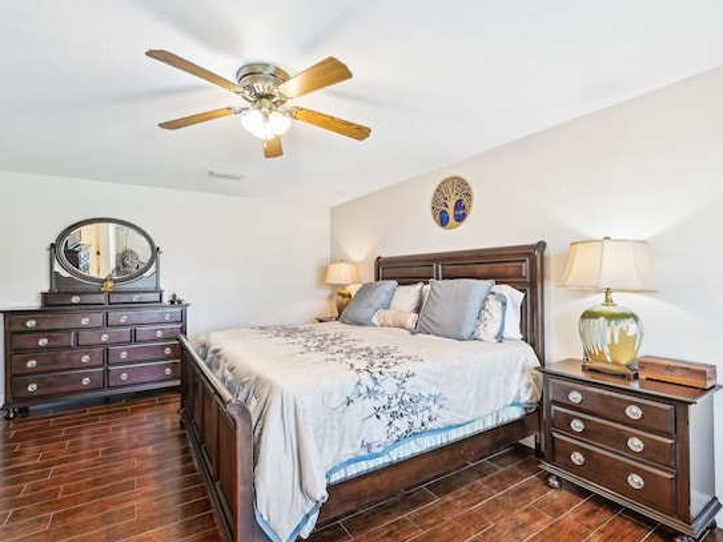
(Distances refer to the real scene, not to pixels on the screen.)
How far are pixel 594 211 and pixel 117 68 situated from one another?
2.97m

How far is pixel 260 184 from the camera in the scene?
13.9 feet

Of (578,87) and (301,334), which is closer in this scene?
(578,87)

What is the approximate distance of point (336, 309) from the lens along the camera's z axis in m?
5.44

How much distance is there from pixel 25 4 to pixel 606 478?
3.47m

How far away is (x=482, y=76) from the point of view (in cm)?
207

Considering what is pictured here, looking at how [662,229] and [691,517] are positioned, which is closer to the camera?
[691,517]

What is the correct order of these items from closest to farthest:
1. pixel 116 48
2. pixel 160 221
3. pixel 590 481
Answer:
pixel 116 48 → pixel 590 481 → pixel 160 221

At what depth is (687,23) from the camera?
1.70 m

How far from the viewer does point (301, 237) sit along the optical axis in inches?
212

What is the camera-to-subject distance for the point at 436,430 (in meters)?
2.08

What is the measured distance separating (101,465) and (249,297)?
2.67m

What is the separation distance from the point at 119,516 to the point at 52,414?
2.12m

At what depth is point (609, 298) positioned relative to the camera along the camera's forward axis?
2.28 m

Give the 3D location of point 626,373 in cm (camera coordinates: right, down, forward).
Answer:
(143, 56, 209)

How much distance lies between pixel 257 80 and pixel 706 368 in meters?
2.67

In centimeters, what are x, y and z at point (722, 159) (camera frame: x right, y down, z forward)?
(191, -59, 206)

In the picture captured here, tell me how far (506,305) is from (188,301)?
3580 millimetres

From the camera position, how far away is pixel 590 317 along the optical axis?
224cm

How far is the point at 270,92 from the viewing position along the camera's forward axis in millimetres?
1923

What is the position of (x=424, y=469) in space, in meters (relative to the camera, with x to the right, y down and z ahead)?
(0.34, 1.09, 2.06)

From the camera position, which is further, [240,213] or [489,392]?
[240,213]

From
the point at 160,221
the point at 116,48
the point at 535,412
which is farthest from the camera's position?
the point at 160,221
